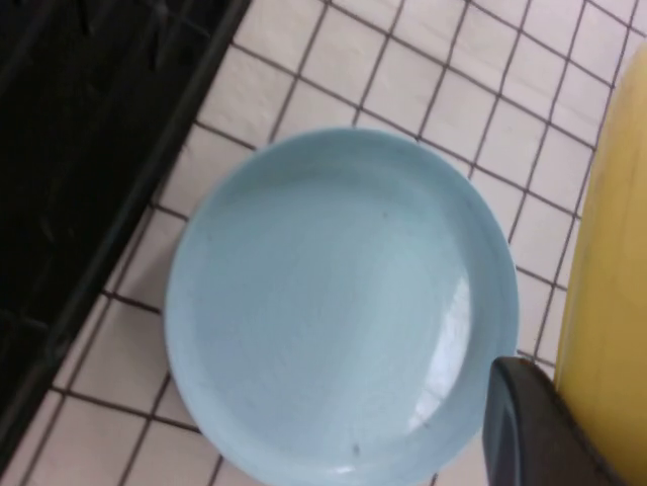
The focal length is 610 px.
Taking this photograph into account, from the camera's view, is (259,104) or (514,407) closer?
(514,407)

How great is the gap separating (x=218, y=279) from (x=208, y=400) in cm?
5.7

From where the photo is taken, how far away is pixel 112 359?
284 millimetres

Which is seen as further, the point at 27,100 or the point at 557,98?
the point at 557,98

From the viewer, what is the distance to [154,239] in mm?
298

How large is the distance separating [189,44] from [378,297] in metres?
0.162

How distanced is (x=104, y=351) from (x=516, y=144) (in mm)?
266

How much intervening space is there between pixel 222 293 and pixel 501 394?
0.692 feet

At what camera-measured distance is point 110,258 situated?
28.5 cm

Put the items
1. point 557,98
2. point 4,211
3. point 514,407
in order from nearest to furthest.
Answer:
point 514,407
point 4,211
point 557,98

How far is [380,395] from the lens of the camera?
12.80 inches

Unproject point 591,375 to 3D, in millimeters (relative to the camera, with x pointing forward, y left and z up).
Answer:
(99, -42, -20)

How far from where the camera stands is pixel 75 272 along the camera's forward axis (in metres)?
0.275

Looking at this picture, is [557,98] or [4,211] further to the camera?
[557,98]

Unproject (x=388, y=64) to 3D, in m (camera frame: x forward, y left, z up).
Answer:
(0.357, -0.036, 0.107)

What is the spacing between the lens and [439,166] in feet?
1.075

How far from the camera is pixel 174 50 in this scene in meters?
0.302

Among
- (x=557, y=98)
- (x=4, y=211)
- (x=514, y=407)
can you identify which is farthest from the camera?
(x=557, y=98)

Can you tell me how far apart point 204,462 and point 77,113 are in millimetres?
172

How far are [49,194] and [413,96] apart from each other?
20.4cm

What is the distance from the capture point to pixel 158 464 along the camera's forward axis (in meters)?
0.286

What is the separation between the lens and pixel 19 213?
268 mm

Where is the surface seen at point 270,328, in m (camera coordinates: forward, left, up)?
(0.307, 0.028, -0.040)
